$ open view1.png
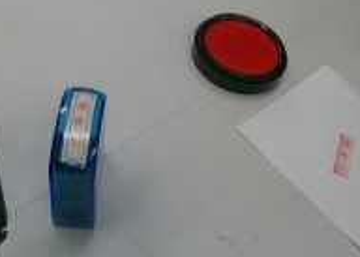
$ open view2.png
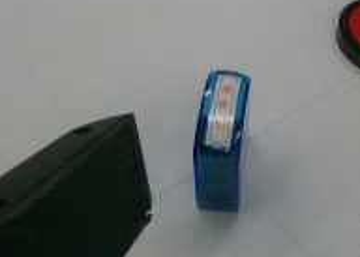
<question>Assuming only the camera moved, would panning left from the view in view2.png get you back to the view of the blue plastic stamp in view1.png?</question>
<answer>no</answer>
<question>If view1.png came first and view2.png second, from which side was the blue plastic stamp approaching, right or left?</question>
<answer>left</answer>
